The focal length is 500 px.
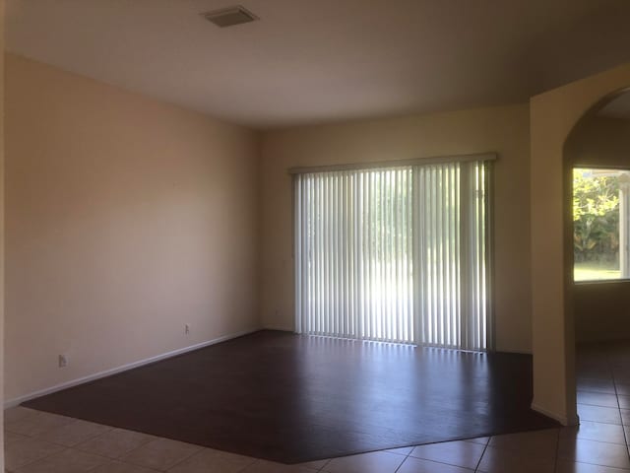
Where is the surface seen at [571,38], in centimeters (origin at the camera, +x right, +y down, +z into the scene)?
(200, -154, 394)

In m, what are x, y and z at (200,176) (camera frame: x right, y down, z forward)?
(-1.44, -0.75, 6.34)

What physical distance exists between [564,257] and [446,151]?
2.84m

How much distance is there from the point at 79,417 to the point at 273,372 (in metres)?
1.87

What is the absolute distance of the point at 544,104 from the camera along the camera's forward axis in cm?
384

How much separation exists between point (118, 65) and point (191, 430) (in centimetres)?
318

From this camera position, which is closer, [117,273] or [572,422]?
[572,422]

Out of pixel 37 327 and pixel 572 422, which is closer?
pixel 572 422

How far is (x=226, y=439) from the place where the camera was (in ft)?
11.4

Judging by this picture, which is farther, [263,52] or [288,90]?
[288,90]

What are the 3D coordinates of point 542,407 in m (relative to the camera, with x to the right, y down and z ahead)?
(1.75, 1.32, 3.89)

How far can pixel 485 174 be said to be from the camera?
602 cm

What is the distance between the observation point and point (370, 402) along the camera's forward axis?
422cm

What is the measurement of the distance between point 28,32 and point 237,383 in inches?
134

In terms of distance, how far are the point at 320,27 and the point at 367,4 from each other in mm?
478

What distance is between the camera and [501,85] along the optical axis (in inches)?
202

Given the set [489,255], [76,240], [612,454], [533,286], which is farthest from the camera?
[489,255]

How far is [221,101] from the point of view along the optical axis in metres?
5.77

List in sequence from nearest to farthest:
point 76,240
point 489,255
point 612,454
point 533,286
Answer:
point 612,454 < point 533,286 < point 76,240 < point 489,255

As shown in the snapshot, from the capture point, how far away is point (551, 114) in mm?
3762

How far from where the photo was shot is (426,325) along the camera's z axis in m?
6.29

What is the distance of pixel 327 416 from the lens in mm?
3902

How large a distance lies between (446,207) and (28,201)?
4.46m
